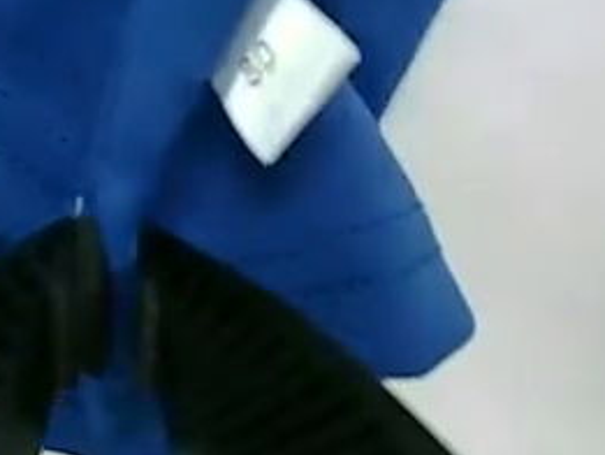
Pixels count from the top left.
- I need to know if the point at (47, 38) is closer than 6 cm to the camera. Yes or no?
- no
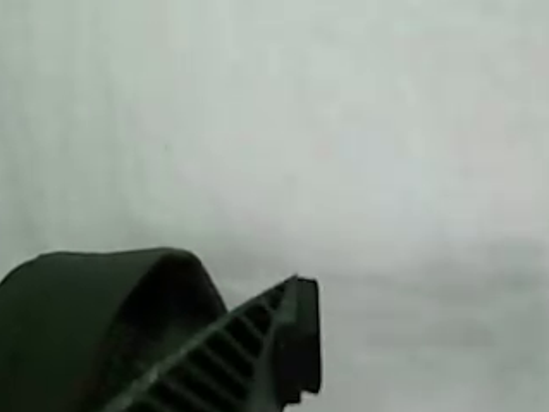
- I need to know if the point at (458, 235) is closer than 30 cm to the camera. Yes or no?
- yes
